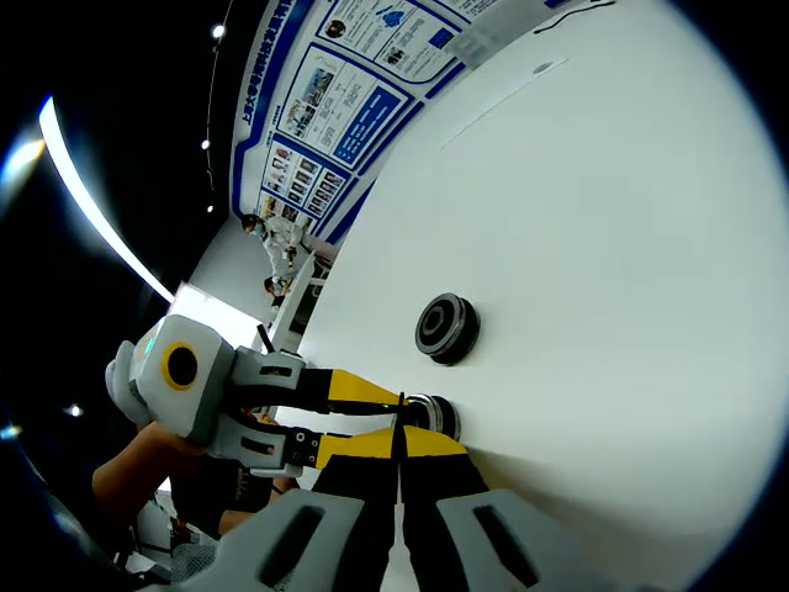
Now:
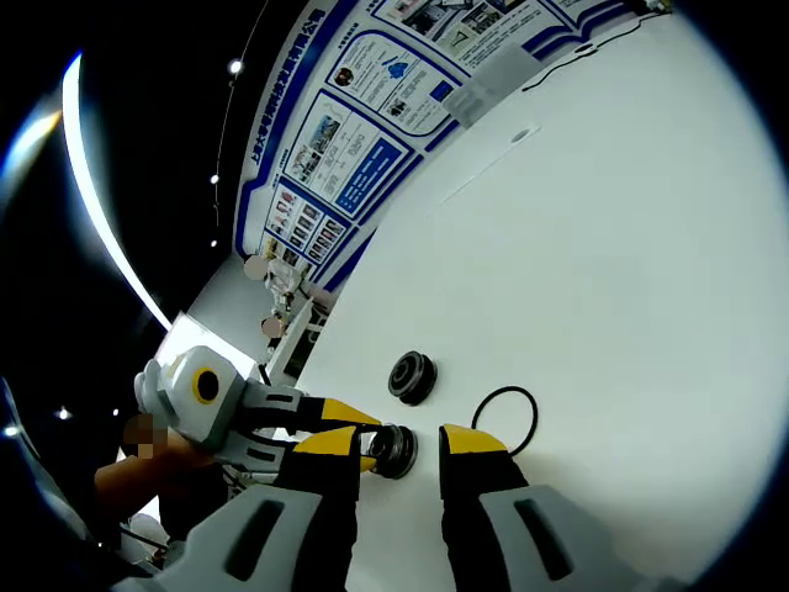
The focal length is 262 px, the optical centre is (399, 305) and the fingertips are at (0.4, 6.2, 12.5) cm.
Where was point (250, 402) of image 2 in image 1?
[242, 378]
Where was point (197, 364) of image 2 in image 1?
[167, 341]
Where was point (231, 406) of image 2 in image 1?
[217, 387]
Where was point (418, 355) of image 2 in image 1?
[456, 299]
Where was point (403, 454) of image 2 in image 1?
[444, 434]
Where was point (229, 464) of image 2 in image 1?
[224, 459]
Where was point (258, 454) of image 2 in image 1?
[254, 445]
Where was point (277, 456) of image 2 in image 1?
[277, 448]
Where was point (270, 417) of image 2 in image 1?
[266, 396]
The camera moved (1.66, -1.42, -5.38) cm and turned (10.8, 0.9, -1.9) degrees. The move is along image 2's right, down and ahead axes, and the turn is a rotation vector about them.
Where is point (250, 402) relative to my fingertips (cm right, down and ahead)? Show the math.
In image 1: (242, 378)
Lens distortion: too large to triangulate
Depth ≈ 18.7 cm
Right of the camera ≈ -12.8 cm
Down from the camera ≈ 8.3 cm
Offset = (right, down, depth) - fingertips = (-12.8, 8.3, 18.7) - (0.4, 6.2, 12.5) = (-13.2, 2.1, 6.2) cm
If I closed now, would that point be between the fingertips? no
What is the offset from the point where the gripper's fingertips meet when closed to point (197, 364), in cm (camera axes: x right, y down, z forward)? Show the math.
In image 1: (167, 341)
Lens distortion: too large to triangulate
Depth ≈ 14.8 cm
Right of the camera ≈ -15.0 cm
Down from the camera ≈ 4.4 cm
Offset = (right, down, depth) - fingertips = (-15.0, 4.4, 14.8) - (0.4, 6.2, 12.5) = (-15.4, -1.8, 2.3) cm
If I closed now, would that point be between the fingertips? no
